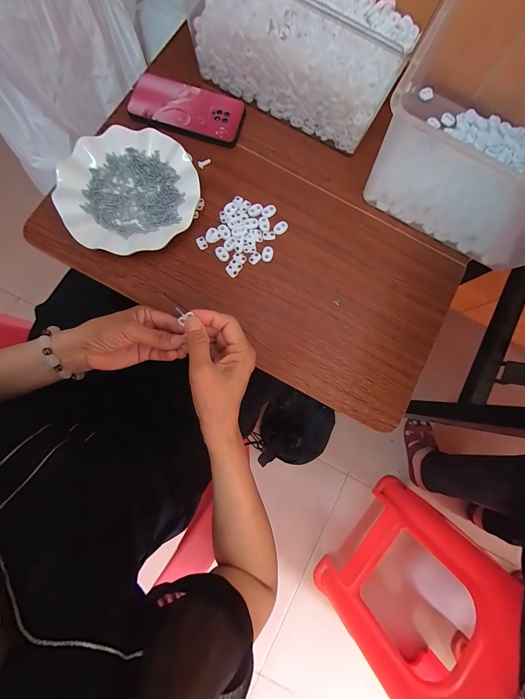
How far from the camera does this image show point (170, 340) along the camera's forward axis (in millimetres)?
312

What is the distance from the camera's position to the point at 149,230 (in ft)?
1.236

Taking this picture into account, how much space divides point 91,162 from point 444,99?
58.1 cm

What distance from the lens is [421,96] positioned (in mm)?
454

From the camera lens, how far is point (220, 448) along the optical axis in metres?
0.282

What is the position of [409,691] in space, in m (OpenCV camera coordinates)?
(0.261, 0.607, 0.482)

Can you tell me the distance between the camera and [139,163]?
1.261ft

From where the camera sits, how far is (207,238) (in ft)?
1.268

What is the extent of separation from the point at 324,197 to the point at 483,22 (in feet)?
1.022

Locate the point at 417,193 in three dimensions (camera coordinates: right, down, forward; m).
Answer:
(0.233, -0.235, 0.409)

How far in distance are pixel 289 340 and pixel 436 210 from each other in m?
0.305

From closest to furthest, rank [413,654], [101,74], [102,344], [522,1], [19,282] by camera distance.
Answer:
[102,344] → [522,1] → [101,74] → [413,654] → [19,282]

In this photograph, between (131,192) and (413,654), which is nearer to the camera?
(131,192)

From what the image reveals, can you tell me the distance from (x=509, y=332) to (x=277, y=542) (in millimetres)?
801

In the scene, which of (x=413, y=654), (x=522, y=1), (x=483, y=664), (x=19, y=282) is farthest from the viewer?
(x=19, y=282)

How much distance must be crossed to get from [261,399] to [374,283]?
0.983ft

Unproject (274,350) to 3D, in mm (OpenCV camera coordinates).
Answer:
(17, 1, 373)

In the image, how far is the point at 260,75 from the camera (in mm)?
390

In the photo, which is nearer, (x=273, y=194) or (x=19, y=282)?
(x=273, y=194)

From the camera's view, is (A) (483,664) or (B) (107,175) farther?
(A) (483,664)

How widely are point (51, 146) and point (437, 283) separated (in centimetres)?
89.6

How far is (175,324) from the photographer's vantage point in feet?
1.080

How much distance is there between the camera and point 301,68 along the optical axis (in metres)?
0.355
